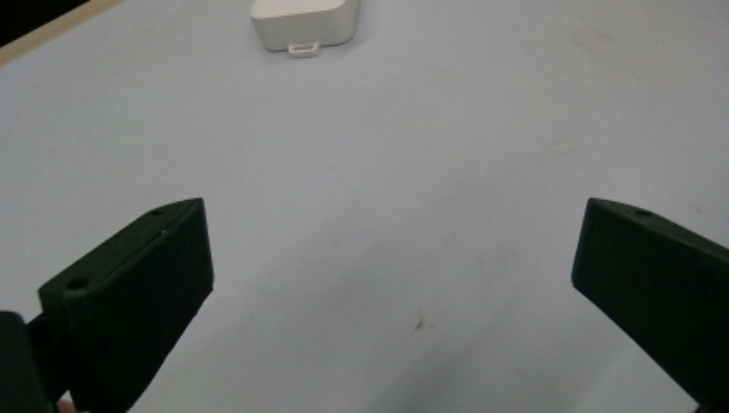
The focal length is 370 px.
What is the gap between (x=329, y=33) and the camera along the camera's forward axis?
0.256 m

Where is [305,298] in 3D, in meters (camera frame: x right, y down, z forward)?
(-0.028, 0.043, 0.174)

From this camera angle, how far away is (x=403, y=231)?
0.183 metres

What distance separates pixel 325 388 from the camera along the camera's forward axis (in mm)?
153

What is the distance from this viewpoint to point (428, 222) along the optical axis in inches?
7.20

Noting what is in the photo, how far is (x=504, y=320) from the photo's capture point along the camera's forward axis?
15.4cm

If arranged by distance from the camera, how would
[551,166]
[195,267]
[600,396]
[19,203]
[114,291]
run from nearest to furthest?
[114,291] < [195,267] < [600,396] < [551,166] < [19,203]

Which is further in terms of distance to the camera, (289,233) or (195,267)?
(289,233)

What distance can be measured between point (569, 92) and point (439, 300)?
0.469ft

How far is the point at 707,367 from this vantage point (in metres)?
0.065

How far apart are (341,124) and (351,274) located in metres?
0.095

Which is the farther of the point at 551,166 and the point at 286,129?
the point at 286,129

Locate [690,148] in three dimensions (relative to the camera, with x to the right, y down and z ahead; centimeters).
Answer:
(16.0, -2.9, 18.2)

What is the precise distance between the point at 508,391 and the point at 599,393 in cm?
3.2

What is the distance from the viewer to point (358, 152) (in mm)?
212

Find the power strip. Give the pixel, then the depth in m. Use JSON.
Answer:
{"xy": [303, 24], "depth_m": 0.251}

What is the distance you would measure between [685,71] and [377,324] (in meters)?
0.220

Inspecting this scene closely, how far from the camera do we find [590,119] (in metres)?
0.198
